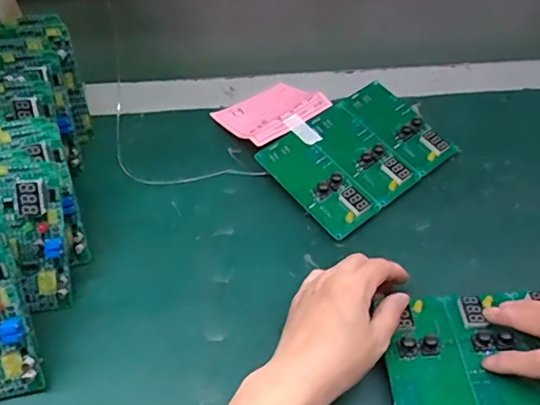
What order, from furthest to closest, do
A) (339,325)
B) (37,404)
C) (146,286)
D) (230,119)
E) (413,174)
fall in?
(230,119)
(413,174)
(146,286)
(37,404)
(339,325)

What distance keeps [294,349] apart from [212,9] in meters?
0.49

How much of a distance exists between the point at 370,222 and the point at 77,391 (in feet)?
0.79

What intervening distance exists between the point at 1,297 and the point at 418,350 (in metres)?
0.26

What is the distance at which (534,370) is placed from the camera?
12.08 inches

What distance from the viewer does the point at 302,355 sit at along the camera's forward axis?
11.86 inches

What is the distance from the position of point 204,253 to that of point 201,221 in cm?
3.2

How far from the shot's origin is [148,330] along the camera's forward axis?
0.38m

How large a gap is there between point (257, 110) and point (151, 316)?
216 millimetres

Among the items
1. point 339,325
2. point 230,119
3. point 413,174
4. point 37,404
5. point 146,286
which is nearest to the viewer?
point 339,325

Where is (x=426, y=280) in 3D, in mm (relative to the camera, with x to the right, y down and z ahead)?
(123, 61, 410)

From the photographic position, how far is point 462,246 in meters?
0.42

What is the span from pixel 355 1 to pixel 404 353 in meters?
0.75

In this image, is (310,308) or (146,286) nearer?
(310,308)

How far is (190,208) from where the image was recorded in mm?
448

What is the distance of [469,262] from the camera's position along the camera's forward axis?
16.18 inches

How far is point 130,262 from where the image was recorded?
41.2 centimetres

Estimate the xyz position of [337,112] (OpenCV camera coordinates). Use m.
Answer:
(0.062, -0.082, 0.477)

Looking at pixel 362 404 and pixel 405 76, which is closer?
pixel 362 404

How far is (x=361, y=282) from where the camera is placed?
32.9 cm

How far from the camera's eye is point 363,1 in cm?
92.9

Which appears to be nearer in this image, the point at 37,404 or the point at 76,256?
the point at 37,404

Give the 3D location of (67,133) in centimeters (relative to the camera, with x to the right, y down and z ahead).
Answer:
(-16.7, -5.7, 44.9)
